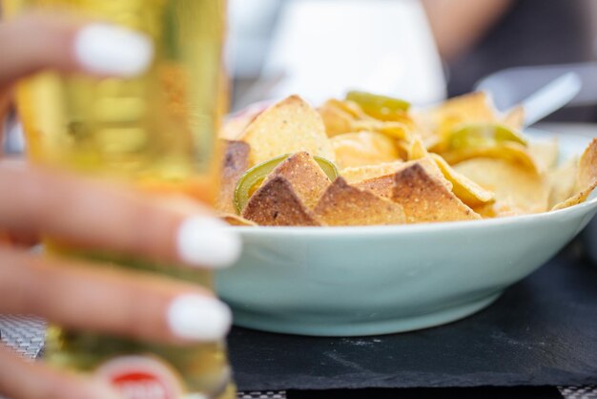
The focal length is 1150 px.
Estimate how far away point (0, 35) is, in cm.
34.5
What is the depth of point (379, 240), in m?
0.49
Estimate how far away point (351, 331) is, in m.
0.56
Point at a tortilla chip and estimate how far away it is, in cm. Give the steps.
Pixel: (356, 207)
Opposite edges: (319, 202), (403, 214)
Apparent span = sqrt((403 - 319)**2 + (214 - 202)**2) = 85 px
Real span ~ 3.8 cm
Depth = focal length * real span / apparent span = 1150 * 3.8 / 85 = 51.4 cm
